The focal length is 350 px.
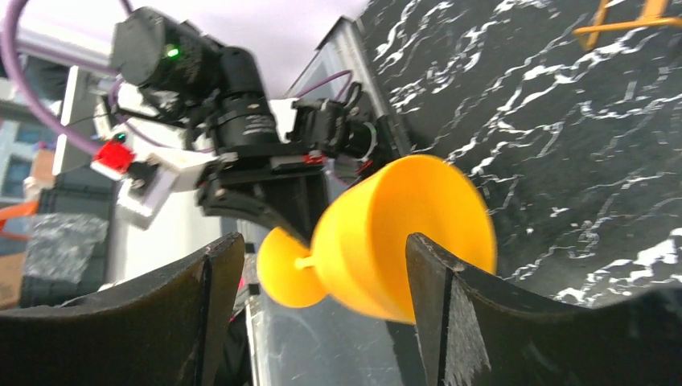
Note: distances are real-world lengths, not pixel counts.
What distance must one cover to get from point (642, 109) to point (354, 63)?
0.462 meters

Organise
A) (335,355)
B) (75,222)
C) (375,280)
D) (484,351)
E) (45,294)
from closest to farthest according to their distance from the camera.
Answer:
1. (484,351)
2. (375,280)
3. (335,355)
4. (45,294)
5. (75,222)

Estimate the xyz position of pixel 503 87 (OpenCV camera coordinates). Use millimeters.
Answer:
(196, -133, 421)

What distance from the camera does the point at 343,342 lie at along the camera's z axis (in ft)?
1.917

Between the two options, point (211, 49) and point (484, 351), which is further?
point (211, 49)

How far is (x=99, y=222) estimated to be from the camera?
1973 mm

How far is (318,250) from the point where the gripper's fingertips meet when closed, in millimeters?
70

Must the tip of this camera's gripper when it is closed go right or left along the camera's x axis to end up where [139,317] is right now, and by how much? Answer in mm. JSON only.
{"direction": "left", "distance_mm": 33}

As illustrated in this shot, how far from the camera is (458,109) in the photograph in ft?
1.534

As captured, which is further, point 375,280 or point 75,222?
point 75,222

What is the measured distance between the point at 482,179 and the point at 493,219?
52 mm

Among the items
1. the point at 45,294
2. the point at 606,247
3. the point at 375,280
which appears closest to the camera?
the point at 375,280

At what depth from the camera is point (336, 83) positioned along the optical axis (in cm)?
70.3

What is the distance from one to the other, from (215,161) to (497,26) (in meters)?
0.389

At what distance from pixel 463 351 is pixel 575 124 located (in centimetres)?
36.3

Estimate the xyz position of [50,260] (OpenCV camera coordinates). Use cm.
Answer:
(-150.4, 32.8, 177.9)

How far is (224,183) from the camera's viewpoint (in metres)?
0.261

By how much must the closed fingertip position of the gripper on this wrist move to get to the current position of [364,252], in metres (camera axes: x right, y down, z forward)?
(0.019, 0.009, 0.015)

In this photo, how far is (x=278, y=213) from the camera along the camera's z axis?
28.5 centimetres

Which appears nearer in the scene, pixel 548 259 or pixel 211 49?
pixel 211 49

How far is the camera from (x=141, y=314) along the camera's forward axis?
0.230 ft

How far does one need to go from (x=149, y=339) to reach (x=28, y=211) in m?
2.529

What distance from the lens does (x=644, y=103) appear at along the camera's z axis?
0.312 metres

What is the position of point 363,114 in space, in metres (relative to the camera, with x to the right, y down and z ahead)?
(0.039, -0.143, 0.610)

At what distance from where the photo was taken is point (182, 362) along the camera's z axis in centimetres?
8.8

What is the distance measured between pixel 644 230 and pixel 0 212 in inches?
104.36

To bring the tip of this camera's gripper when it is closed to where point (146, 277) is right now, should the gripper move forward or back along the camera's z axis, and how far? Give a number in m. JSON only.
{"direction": "back", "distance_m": 0.057}
